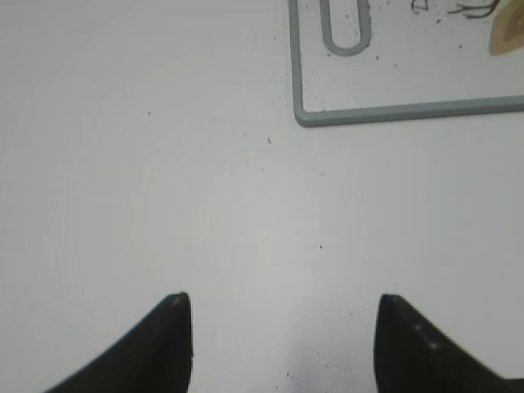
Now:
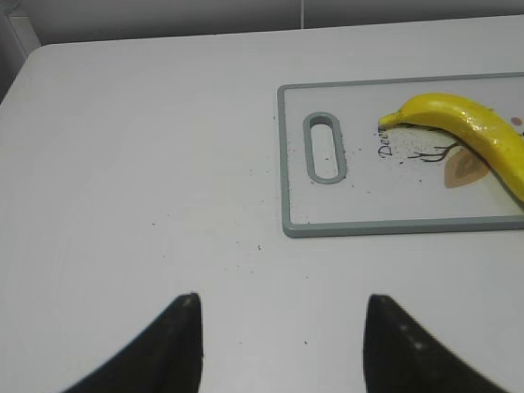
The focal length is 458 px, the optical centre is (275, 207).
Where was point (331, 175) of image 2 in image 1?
[352, 42]
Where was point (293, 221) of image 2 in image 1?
[306, 108]
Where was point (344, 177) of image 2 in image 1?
[368, 45]
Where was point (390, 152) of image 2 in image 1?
[426, 6]
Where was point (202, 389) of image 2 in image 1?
[219, 297]
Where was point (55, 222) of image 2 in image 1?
[40, 114]
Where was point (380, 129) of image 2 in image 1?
out of view
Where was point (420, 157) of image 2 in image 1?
[463, 12]
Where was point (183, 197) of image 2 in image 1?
[179, 78]
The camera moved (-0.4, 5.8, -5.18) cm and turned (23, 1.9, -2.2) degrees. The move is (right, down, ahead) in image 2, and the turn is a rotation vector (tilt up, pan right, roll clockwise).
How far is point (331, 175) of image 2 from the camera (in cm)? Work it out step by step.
Match in image 1: (352, 42)
Lens distortion: small
With the camera's turn undone = (352, 42) rotated by (-23, -1.9, 2.2) degrees = (335, 235)
Parallax in y = 235 - 175 = 60 px
Pixels from centre = 235 - 207 = 28 px
Depth = (focal length · move down - pixels from centre · move ahead) / parallax = (458 · 5.8 - 28 · (-5.18)) / 60 = (2656.4 - (-145.04)) / 60 = 2801.44 / 60 = 46.7 cm
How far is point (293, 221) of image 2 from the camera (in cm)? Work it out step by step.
Match in image 1: (306, 108)
Lens distortion: small
With the camera's turn undone = (306, 108) rotated by (-23, -1.9, 2.2) degrees = (291, 295)
Parallax in y = 295 - 221 = 74 px
Pixels from centre = 295 - 207 = 88 px
Depth = (focal length · move down - pixels from centre · move ahead) / parallax = (458 · 5.8 - 88 · (-5.18)) / 74 = (2656.4 - (-455.84)) / 74 = 3112.24 / 74 = 42.1 cm
